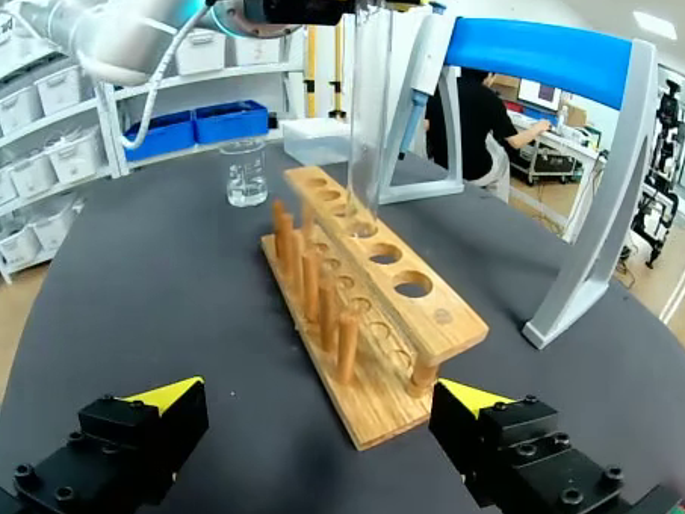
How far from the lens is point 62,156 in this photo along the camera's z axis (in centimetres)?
115.1

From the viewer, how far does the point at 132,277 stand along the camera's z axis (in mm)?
294

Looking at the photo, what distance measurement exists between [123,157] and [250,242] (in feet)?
5.396

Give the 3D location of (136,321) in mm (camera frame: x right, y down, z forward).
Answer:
(-186, 57, 243)

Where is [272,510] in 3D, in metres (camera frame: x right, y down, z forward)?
(-0.036, 0.139, 0.132)

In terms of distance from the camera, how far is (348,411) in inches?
6.93

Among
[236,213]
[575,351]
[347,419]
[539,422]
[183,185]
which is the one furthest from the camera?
[183,185]

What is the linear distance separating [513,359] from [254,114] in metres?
1.748

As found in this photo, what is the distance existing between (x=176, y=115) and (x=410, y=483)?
2264 mm

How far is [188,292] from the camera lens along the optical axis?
28.0 centimetres

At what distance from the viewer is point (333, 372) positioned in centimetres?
20.0

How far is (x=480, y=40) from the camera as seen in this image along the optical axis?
26.3cm

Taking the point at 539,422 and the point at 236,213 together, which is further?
the point at 236,213

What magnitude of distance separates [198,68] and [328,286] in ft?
5.607

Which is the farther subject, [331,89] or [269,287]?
[331,89]

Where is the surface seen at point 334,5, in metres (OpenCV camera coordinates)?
(-0.002, -0.188, 0.183)

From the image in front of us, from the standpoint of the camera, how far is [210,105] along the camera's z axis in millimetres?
1965

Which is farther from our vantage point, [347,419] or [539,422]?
[347,419]

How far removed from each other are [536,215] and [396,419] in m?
2.567

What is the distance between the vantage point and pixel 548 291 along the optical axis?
0.964 ft

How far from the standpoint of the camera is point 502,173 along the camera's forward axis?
1.579m

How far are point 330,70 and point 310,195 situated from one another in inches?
90.52

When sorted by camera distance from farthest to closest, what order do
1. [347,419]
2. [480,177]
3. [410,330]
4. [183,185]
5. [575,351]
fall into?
[480,177] → [183,185] → [575,351] → [347,419] → [410,330]
